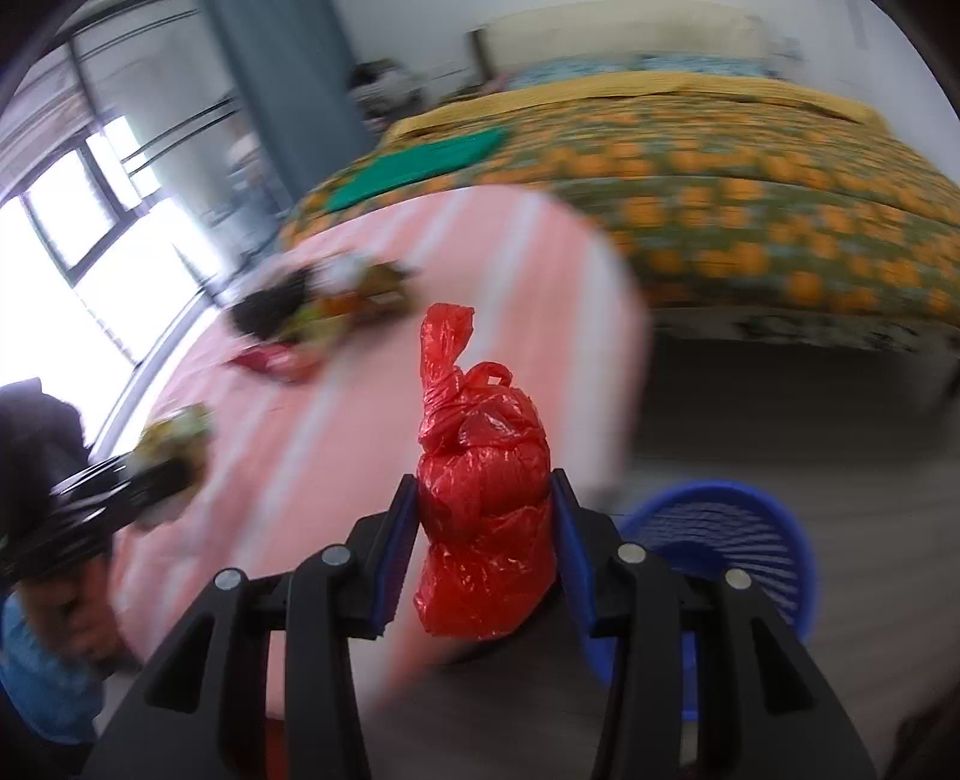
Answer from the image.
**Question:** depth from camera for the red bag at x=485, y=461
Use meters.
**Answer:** 0.11 meters

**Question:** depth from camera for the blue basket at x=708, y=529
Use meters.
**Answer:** 0.39 meters

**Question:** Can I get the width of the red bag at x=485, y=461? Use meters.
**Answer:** 0.04 meters

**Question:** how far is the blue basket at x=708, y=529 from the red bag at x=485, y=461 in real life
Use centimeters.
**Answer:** 44 centimeters

